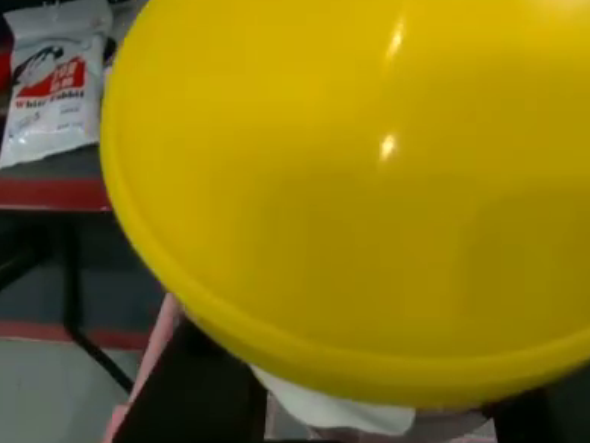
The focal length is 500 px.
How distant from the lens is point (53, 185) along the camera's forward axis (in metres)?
0.588

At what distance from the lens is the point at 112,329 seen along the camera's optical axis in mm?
927

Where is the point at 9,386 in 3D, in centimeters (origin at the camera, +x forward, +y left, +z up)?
(103.4, 57.0, -33.2)

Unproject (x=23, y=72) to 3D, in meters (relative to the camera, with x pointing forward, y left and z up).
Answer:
(0.621, 0.324, 0.179)

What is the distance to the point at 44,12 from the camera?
653mm

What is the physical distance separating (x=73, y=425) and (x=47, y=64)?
0.675 m

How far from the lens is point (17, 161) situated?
598mm

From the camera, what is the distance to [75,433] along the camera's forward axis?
94.9 centimetres

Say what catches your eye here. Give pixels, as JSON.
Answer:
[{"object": "yellow lid", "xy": [414, 166]}]

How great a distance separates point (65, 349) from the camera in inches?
40.60

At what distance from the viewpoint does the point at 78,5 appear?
2.131ft

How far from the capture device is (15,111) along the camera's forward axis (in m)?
0.607

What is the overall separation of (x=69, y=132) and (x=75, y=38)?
0.134 m
